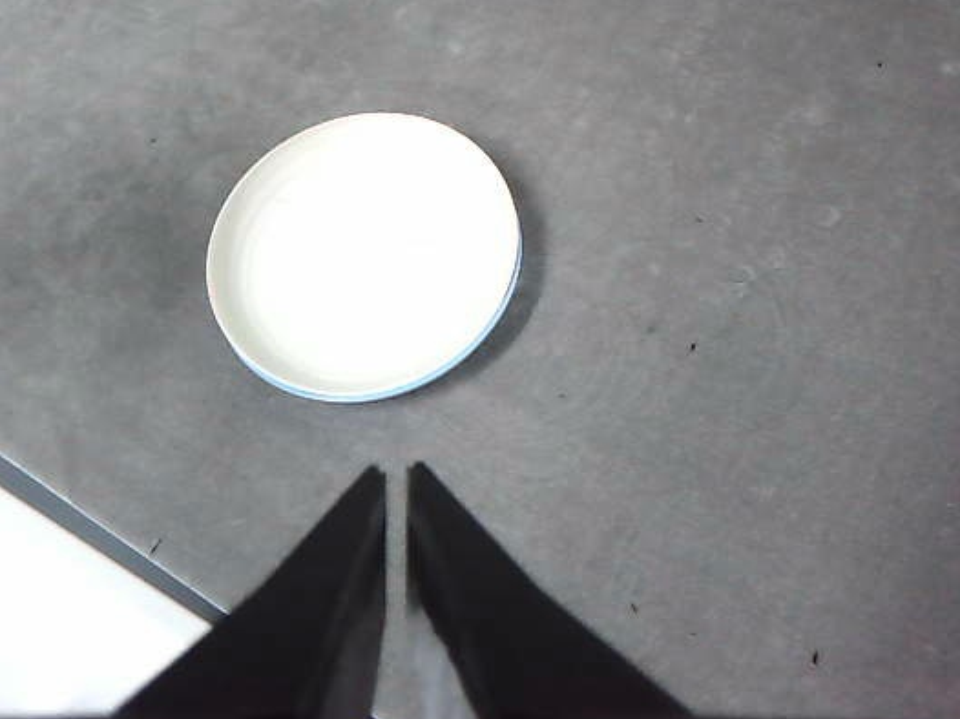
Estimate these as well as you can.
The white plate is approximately 0.202 m in width.
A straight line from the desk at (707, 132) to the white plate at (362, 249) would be 0.237 m long.
